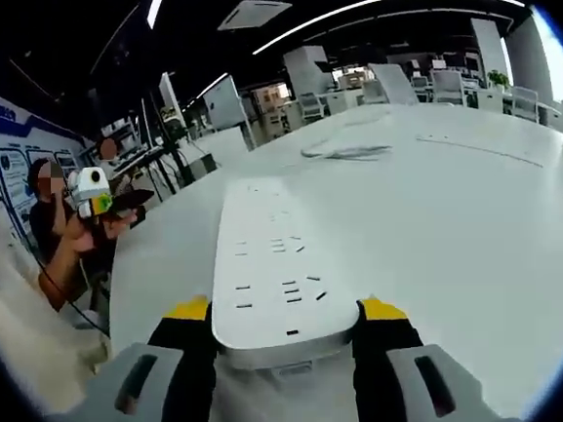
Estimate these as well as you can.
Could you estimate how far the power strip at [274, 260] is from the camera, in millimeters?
It's 119 mm away.
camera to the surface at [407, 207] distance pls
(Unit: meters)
0.184 m.
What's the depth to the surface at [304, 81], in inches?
Depth: 211.2 in.
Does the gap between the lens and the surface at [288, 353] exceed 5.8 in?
no
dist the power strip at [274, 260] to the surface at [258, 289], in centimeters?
Roughly 2.5 cm in a straight line.
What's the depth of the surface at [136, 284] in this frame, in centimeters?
It's about 20.8 cm away.
